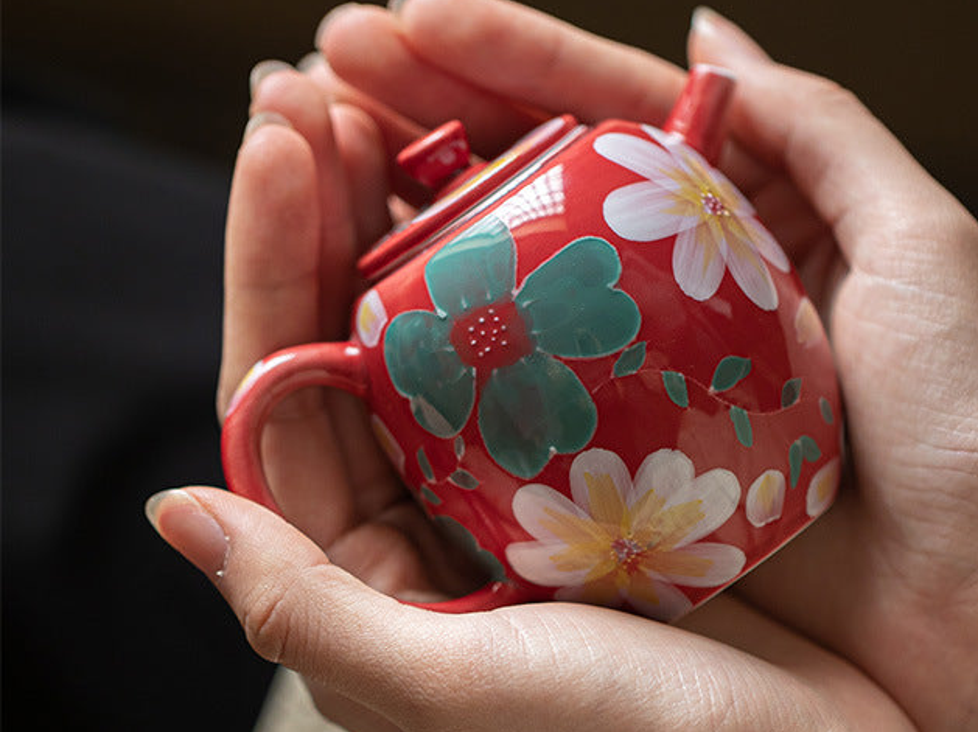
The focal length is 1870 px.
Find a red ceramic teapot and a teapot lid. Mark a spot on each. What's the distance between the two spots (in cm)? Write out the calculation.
Red ceramic teapot: pixel (586, 366), depth ≈ 28.0 cm
Teapot lid: pixel (459, 181), depth ≈ 30.5 cm
Offset across the image ≈ 3.7 cm
Depth offset = 30.5 - 28.0 = 2.5 cm
Distance = sqrt(offset across the image^2 + depth offset^2) = sqrt(3.7^2 + 2.5^2) = 4.5 cm
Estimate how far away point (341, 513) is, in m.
0.323
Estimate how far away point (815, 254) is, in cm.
35.2
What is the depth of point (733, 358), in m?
0.286
